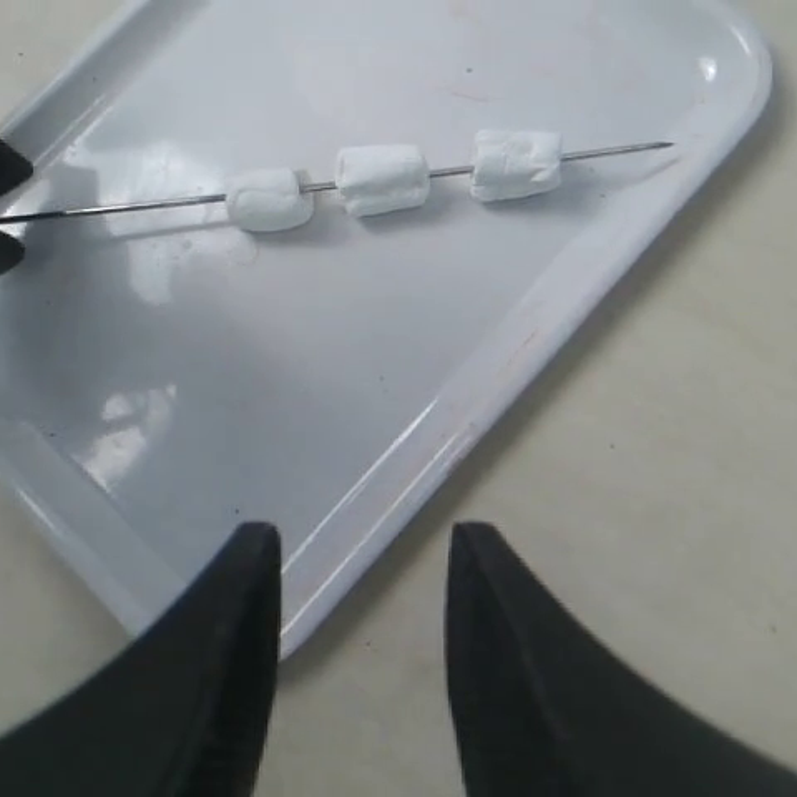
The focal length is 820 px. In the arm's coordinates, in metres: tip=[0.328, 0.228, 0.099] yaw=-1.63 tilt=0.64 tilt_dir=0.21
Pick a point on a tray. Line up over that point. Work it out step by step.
Tray: pixel (175, 377)
Spot straight below the gripper: (437, 578)
Offset right in the image ≈ -0.082 m
Offset up in the image ≈ 0.059 m
Image right, in the arm's axes = (cos(yaw), sin(yaw)) = (cos(-1.63), sin(-1.63)) = (-0.059, -0.998)
Image up, in the arm's axes = (-sin(yaw), cos(yaw)) = (0.998, -0.059)
Move = offset right · image right + offset up · image up = -0.082 · (-0.059, -0.998) + 0.059 · (0.998, -0.059) = (0.064, 0.078) m
New position = tip + move = (0.328, 0.228) + (0.064, 0.078) = (0.392, 0.306) m
Distance to move = √(0.064² + 0.078²) = 0.101 m
Lined up before moving (within 0.02 m)? 0.101 ≥ 0.02, so no
